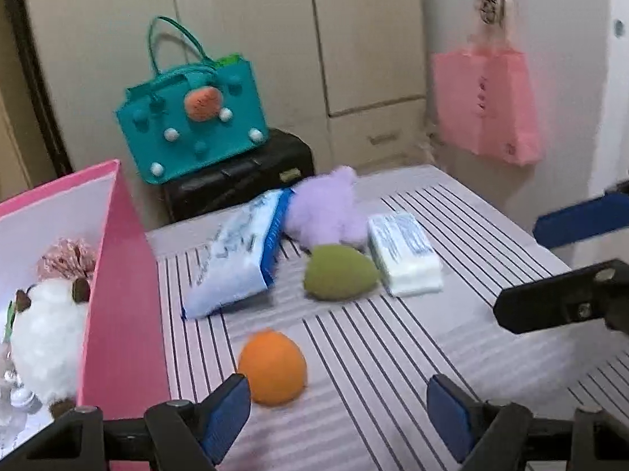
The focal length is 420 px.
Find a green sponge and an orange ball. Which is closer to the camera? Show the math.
Green sponge: pixel (340, 273), depth ~ 29.2 cm
Orange ball: pixel (271, 362), depth ~ 22.7 cm
Compare the depths: 22.7 < 29.2
Closer: orange ball
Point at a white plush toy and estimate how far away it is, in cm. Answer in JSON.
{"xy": [51, 313], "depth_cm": 21.8}
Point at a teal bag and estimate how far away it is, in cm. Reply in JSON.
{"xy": [199, 114], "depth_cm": 75.4}
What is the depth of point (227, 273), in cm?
29.1
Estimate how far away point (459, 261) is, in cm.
32.7
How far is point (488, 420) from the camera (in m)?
0.10
